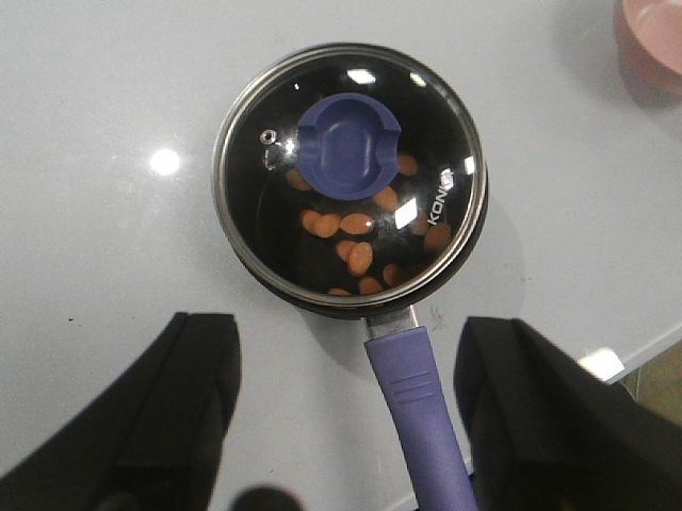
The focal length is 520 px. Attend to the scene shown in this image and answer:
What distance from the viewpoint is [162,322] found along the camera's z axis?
39.9cm

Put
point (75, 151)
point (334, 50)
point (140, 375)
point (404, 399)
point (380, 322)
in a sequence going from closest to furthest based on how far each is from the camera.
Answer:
point (140, 375)
point (404, 399)
point (380, 322)
point (334, 50)
point (75, 151)

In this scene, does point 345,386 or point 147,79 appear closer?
point 345,386

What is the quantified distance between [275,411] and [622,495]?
0.334 metres

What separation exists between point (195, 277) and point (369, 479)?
195 mm

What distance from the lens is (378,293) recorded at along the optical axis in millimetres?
315

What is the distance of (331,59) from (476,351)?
0.286 m

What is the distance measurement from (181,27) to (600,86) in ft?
1.188

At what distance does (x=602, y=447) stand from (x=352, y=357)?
0.321 metres

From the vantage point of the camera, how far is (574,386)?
83 mm

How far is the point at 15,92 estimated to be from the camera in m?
0.452

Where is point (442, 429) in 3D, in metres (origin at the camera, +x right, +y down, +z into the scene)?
(0.052, 0.103, 0.273)

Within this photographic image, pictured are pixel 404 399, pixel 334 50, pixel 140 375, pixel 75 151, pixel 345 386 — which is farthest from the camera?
pixel 75 151

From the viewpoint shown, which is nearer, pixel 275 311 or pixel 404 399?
pixel 404 399

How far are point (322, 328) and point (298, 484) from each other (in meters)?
0.108

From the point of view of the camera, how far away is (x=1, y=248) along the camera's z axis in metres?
0.418

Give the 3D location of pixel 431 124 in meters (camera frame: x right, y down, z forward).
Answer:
(0.059, -0.072, 0.348)

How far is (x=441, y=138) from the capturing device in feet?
1.132

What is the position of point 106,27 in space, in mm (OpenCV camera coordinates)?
(-208, -181, 466)

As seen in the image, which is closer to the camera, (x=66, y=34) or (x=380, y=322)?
(x=380, y=322)

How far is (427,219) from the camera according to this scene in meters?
0.380

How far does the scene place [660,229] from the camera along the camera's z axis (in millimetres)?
406

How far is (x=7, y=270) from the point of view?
1.355 feet
